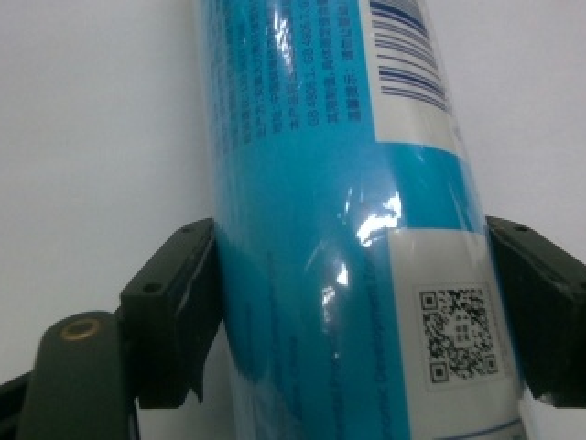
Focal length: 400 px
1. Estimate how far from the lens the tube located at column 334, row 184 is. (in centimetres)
6.7 cm.
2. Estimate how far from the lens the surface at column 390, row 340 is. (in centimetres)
6.2 cm.
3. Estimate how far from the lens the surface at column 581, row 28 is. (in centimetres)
16.4 cm.
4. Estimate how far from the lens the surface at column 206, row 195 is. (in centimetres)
11.9 cm.
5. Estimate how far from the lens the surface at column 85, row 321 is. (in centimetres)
6.8 cm.
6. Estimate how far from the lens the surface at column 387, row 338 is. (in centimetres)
6.2 cm.
